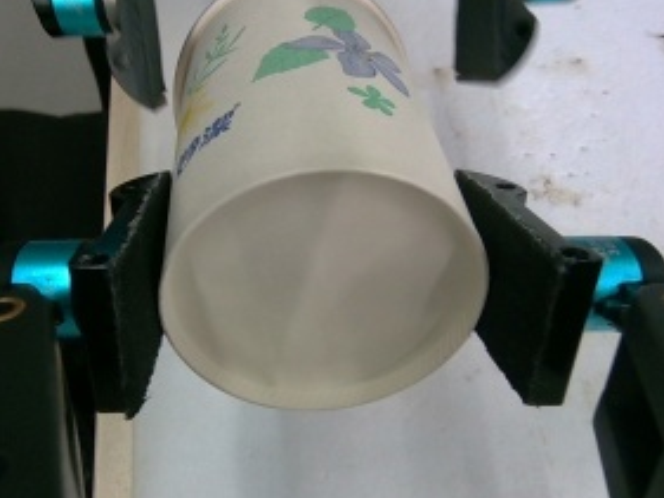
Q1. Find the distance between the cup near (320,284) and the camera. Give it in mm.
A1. Roughly 81mm.

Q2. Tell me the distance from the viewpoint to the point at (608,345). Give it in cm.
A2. About 20.4cm from the camera.

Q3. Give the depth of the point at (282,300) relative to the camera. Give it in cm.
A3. Estimated at 8.1cm.

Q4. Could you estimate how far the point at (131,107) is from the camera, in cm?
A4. 22.0cm or so.

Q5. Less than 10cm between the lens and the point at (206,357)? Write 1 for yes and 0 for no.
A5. 1

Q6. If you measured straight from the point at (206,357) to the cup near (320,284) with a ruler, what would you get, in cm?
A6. Around 2.3cm, point to point.

